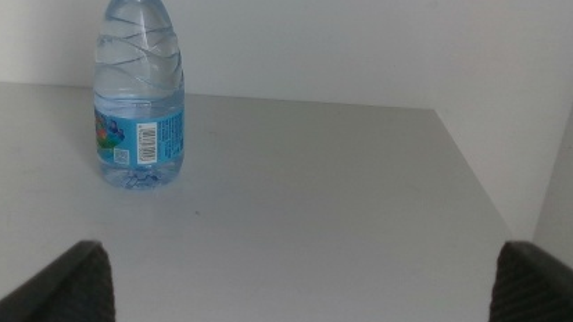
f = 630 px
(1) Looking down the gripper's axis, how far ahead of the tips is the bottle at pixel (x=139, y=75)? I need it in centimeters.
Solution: 33.9 centimeters forward.
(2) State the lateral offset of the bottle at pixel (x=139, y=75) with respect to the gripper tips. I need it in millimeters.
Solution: 106 millimeters left.
